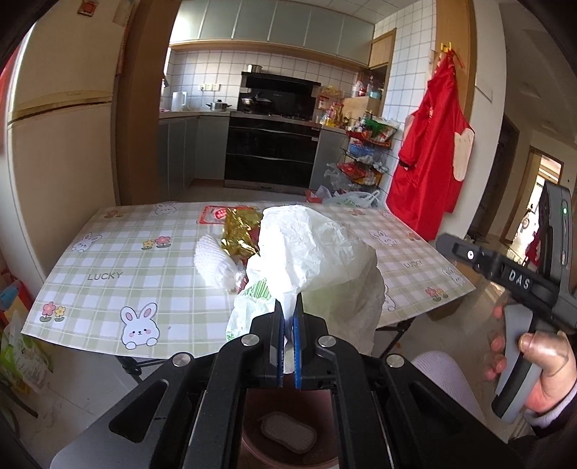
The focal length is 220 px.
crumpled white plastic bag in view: YES
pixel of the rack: (364, 158)
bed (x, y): no bed visible
